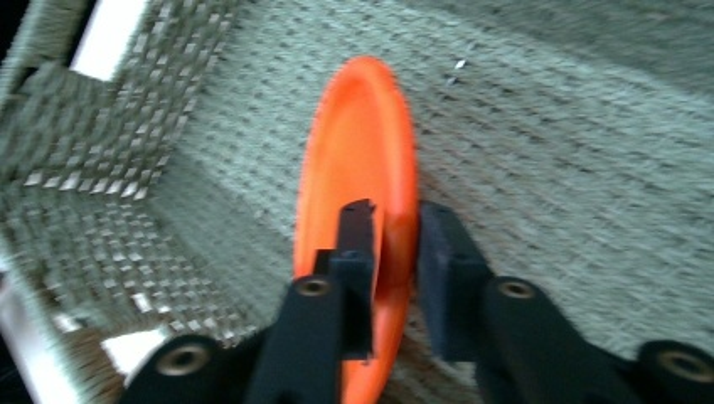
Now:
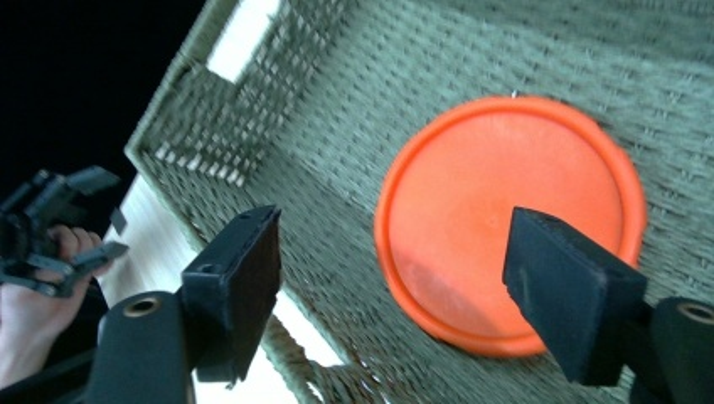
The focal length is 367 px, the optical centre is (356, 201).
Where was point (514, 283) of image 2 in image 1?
on the gripper
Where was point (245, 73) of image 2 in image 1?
[121, 68]
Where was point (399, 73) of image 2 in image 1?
[314, 66]
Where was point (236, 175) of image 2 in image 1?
[134, 189]
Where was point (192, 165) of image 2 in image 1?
[69, 185]
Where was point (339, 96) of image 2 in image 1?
[246, 93]
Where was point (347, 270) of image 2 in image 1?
[264, 302]
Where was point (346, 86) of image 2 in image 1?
[253, 81]
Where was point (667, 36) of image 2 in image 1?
[606, 35]
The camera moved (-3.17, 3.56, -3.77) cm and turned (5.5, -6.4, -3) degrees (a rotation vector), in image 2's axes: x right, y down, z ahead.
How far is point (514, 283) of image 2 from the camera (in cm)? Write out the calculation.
Same point in image 1: it moves with the camera, so can't triangulate
Estimated depth ~ 9.7 cm
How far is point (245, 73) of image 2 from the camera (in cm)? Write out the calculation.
Same point in image 1: (121, 68)
Lens distortion: small
Corrected for the turn = (121, 68) rotated by (-5.5, 6.4, 3) degrees = (187, 103)
Disparity in x = 187 - 245 = -58 px
Pixels from centre = 187 - 356 = -169 px
Depth = (focal length * move right - pixels from centre * move ahead) / disparity = (367 * (-3.17) - (-169) * (-3.77)) / (-58) = (-1163.39 - 637.13) / (-58) = -1800.52 / (-58) = 31.0 cm
